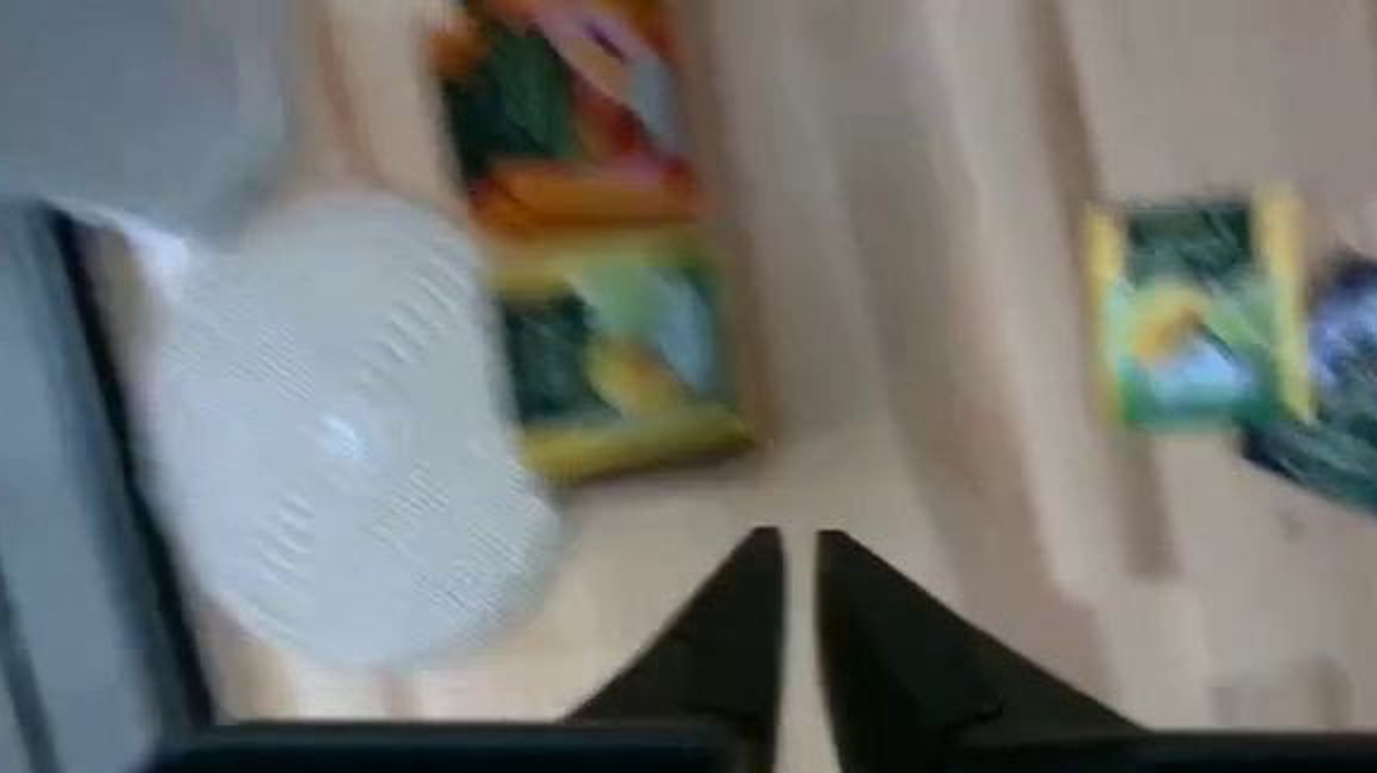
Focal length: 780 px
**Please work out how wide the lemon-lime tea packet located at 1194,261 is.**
That'd be about 6.6 cm.

